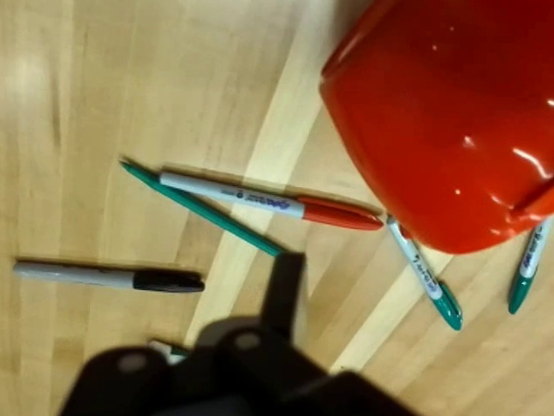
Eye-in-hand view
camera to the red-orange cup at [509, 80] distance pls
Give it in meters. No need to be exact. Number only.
0.19
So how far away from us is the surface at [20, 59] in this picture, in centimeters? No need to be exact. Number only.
35
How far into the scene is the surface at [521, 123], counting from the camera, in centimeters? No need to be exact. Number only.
19
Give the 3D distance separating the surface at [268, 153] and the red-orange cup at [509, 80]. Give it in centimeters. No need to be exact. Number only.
21
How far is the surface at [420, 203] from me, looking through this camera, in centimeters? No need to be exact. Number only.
23
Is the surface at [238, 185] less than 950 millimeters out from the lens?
Yes.
